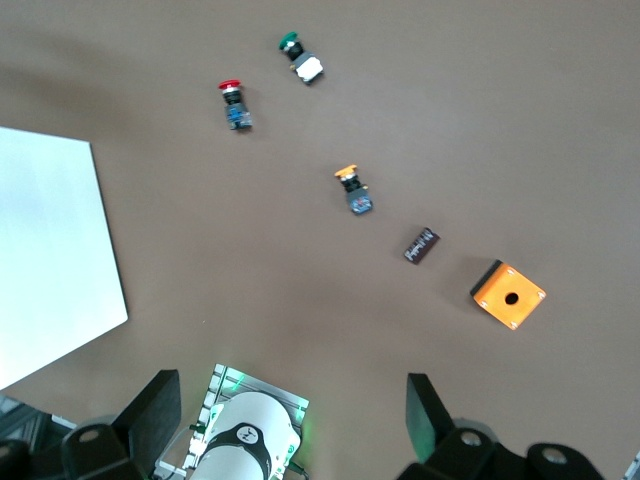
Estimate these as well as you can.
**What is the depth value of the spot at pixel (552, 92), in centimeters?**
60.9 centimetres

**Distance of the spot at pixel (165, 179) from the lens, in centimeters?**
71.8 centimetres

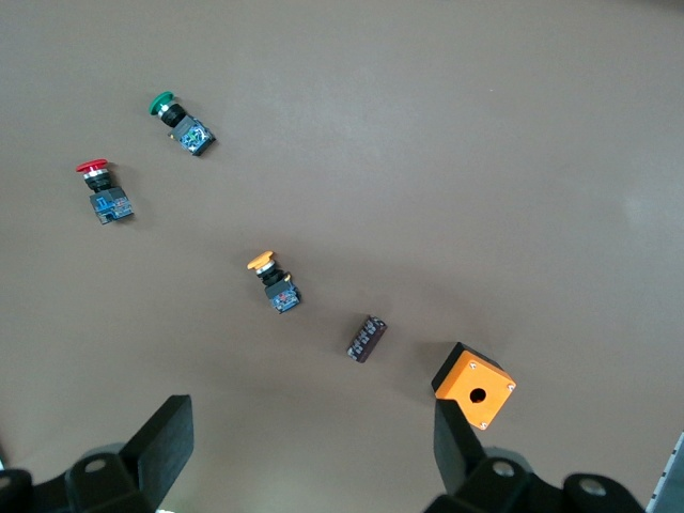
**What is the depth value of the spot at pixel (31, 486), in centimeters?**
10.5 centimetres

**Distance of the spot at pixel (579, 278) from the lens, in centimeters?**
57.4 centimetres

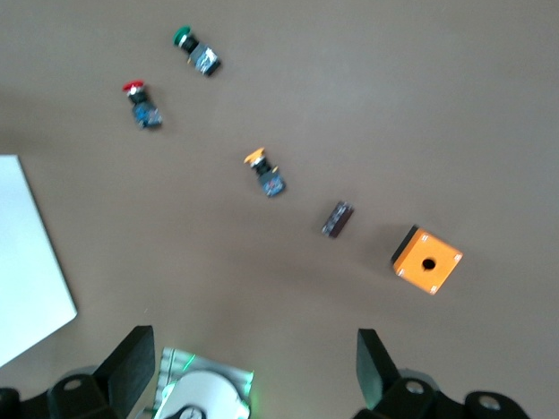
**What is the depth value of the spot at pixel (498, 128), in centimeters?**
54.9 centimetres

**Distance of the spot at pixel (65, 315) from the lens, in centimeters?**
70.3 centimetres

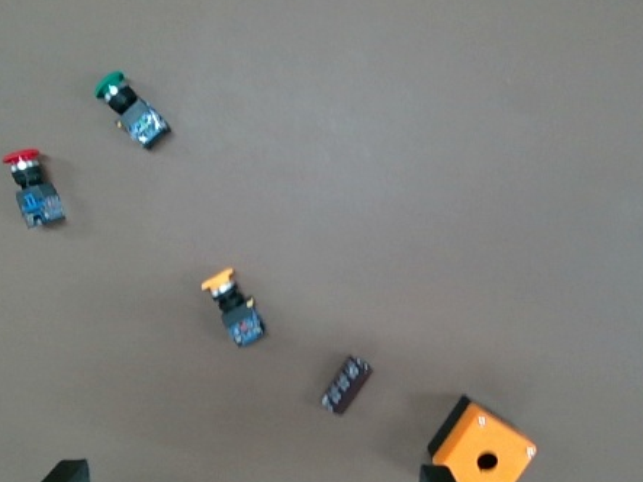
**What is the depth value of the spot at pixel (100, 206), in centimeters?**
61.1 centimetres

**Distance of the spot at pixel (238, 379) from the lens, in centimeters?**
62.3 centimetres

